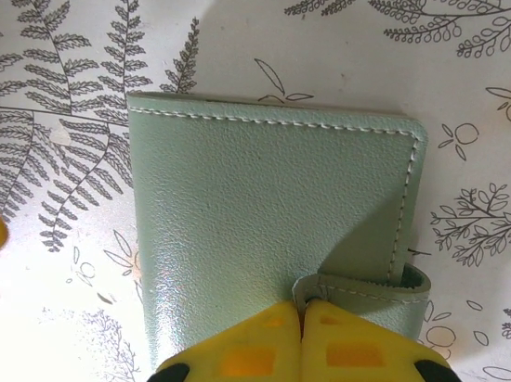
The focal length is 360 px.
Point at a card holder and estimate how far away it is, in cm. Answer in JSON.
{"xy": [266, 201], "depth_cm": 8.9}
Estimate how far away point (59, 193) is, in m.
0.118
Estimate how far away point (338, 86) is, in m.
0.095
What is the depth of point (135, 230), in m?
0.118
